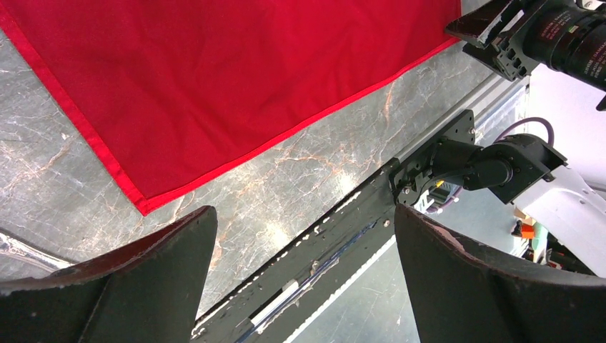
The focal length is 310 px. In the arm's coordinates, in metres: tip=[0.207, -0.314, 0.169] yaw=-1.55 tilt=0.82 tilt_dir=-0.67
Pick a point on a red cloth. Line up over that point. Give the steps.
Red cloth: pixel (186, 81)
Going straight down, the gripper lands at: (204, 153)
Error right in the image ~ -0.010 m
Error up in the image ~ 0.061 m
Image right, in the arm's axes = (cos(yaw), sin(yaw)) = (cos(-1.55), sin(-1.55)) = (0.021, -1.000)
Image up, in the arm's axes = (-sin(yaw), cos(yaw)) = (1.000, 0.021)
Move = error right * image right + error up * image up = -0.010 * (0.021, -1.000) + 0.061 * (1.000, 0.021) = (0.061, 0.011) m
New position = tip + move = (0.207, -0.314) + (0.061, 0.011) = (0.268, -0.303) m
Distance to move = sqrt(0.061**2 + 0.011**2) = 0.062 m
Lined up before moving (within 0.02 m)? 0.062 >= 0.02, so no
